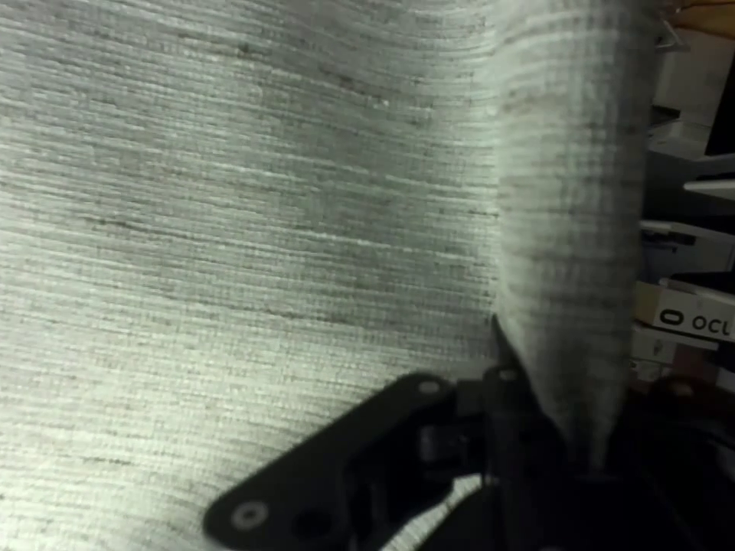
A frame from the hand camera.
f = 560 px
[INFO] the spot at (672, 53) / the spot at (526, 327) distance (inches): 92.6
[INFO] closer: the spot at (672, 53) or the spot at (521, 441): spot at (521, 441)
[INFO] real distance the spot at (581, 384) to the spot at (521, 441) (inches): 1.2
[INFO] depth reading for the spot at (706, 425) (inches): 4.2
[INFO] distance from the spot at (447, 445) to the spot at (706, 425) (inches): 2.1
